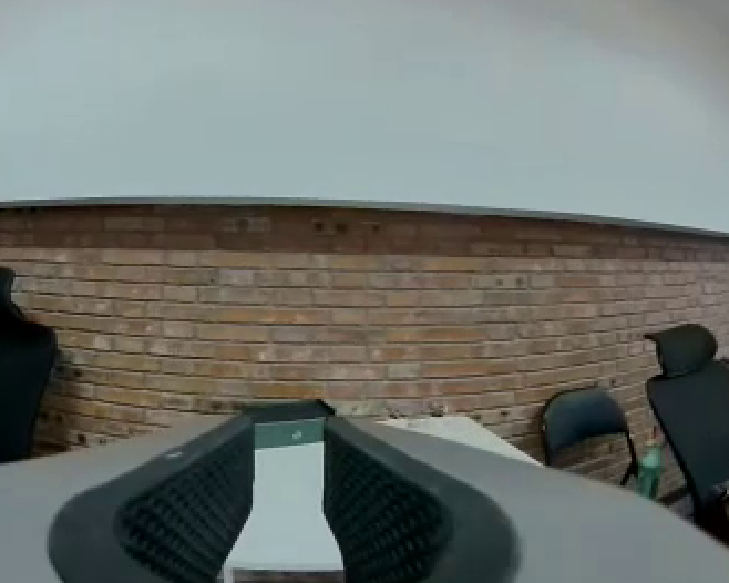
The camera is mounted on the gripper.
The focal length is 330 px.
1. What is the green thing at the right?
It looks like a green bottle.
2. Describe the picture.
A gripper with two dark textured fingers is held over a pale surface, with chairs and a brick wall beneath a large white panel in the background.
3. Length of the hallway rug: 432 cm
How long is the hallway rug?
432 cm
4. Depth comparison between the table at (293, 544) and pixel (300, 269): which is farther?
pixel (300, 269)
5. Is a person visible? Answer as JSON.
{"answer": "no"}
